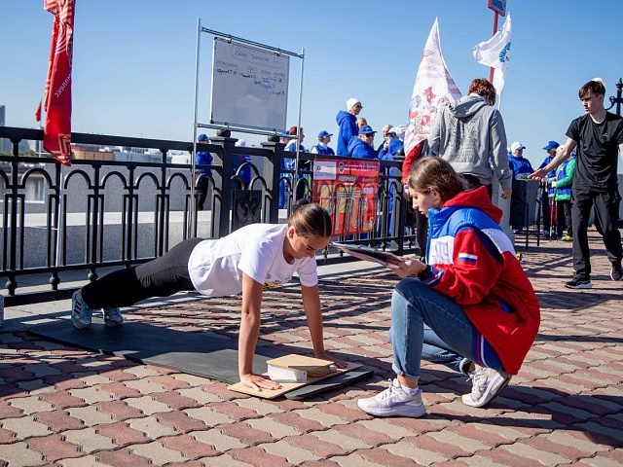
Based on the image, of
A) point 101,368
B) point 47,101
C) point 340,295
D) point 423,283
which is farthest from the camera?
point 340,295

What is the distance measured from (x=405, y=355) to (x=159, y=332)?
2.26 m

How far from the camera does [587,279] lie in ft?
27.9

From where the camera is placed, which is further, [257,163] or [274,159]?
[257,163]

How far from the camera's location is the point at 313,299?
423 centimetres

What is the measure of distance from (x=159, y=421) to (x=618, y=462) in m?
2.11

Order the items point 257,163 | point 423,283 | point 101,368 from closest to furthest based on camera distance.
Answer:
point 423,283
point 101,368
point 257,163

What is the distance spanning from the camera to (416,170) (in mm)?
3725

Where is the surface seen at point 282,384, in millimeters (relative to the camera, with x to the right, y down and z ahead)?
(-158, 831, 4012)

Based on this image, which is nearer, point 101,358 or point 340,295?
point 101,358

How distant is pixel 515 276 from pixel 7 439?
2421mm

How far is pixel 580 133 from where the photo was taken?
855cm

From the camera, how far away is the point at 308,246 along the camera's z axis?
3826 millimetres

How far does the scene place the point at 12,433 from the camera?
322 centimetres

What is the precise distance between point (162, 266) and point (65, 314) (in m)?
1.68

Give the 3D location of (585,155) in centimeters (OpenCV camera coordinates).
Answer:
(317, -91, 845)

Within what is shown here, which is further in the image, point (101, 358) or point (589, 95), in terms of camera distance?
point (589, 95)

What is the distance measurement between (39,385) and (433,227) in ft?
7.45

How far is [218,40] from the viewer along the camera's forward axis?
686 cm

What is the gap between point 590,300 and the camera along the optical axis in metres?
7.76

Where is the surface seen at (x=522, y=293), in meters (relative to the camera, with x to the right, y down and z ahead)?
(1.02, 0.29, 3.53)

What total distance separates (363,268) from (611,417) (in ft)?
18.3

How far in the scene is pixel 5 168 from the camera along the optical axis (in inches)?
235
